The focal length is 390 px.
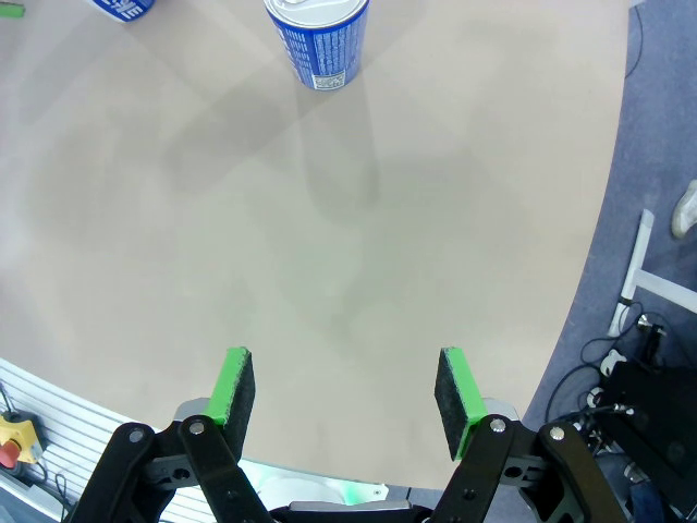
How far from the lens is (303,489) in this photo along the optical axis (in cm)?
47.5

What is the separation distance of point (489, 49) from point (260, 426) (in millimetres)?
399

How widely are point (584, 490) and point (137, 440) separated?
0.108 m

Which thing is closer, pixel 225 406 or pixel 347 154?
pixel 225 406

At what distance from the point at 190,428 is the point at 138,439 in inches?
0.56

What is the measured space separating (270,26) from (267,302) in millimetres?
230

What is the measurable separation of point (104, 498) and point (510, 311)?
0.336 metres

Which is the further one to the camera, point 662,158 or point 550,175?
point 662,158

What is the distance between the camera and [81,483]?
0.523m

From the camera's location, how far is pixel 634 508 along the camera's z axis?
1.313 metres

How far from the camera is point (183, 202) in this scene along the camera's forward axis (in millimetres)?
301

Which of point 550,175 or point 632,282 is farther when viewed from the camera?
point 632,282

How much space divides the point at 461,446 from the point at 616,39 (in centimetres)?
41.0

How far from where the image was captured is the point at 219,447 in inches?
3.30

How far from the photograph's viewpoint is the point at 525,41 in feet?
0.923

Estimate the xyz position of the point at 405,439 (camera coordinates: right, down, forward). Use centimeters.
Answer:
(5.5, 16.7, 35.9)

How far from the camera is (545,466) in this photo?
3.35 inches

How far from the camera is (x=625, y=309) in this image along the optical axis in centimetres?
118.7

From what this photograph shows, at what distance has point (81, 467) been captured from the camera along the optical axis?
513 millimetres

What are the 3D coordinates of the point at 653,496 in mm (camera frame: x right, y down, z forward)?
(1461, 1088, 1234)

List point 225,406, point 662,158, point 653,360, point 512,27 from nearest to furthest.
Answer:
point 225,406 → point 512,27 → point 662,158 → point 653,360

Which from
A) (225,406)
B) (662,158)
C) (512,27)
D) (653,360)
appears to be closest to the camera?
(225,406)

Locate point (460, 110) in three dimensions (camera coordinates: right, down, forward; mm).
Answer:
(90, -130, 294)
